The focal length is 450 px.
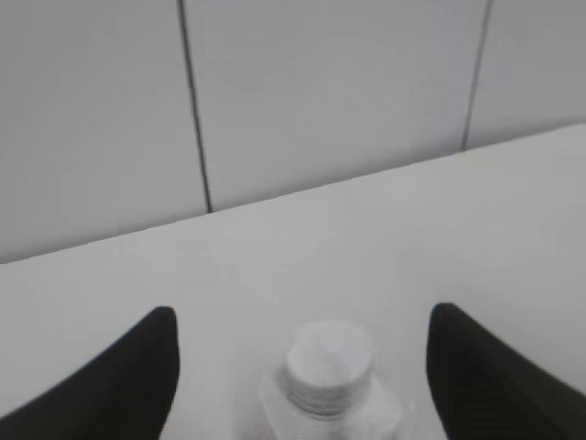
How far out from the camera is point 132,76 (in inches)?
17.60

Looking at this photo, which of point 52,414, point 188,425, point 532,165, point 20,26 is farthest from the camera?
point 532,165

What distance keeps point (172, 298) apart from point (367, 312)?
0.163 m

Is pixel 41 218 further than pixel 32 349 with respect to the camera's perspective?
Yes

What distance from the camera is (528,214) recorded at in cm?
44.5

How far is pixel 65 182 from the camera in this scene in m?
0.470

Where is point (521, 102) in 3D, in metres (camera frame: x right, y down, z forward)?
(0.331, -0.149, 0.658)

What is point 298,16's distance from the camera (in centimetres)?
48.7

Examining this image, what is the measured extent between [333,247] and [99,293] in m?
0.212

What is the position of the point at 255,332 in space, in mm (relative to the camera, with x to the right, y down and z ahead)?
(-28, 97, 344)

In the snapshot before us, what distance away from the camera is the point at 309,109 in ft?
1.792

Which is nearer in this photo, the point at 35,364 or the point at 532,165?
the point at 35,364

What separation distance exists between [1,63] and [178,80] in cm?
15.4

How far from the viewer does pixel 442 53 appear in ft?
1.917

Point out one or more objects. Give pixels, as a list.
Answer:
- cap (329, 360)

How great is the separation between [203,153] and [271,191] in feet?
0.348

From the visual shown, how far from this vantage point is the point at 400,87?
1.917 ft

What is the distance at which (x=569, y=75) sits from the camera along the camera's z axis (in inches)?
26.38
